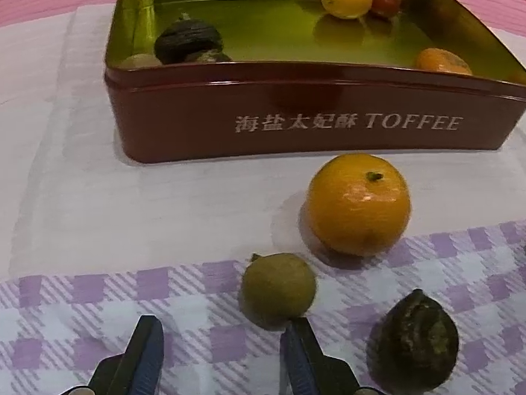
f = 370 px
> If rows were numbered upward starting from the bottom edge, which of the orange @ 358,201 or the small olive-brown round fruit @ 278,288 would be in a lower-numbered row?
The small olive-brown round fruit.
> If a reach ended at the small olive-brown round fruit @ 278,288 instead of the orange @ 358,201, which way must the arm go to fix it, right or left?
Right.
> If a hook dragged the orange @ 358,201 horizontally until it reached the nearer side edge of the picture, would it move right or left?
Right.
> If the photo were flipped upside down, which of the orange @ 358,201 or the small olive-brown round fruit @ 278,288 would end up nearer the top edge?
The small olive-brown round fruit.
